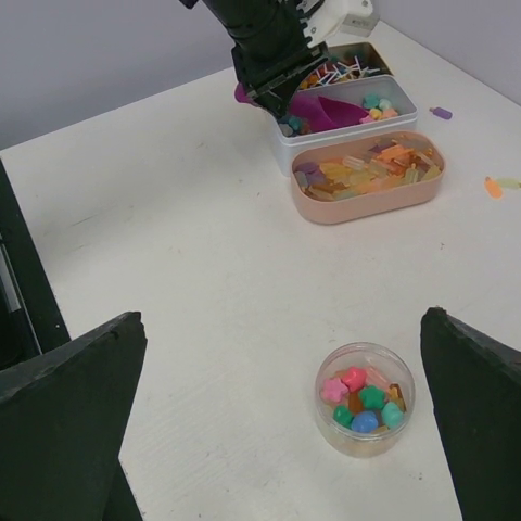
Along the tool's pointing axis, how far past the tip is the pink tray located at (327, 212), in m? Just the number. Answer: 0.317
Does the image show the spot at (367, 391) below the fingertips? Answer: yes
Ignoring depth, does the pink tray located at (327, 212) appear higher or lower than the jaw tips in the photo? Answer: higher
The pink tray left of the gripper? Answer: no
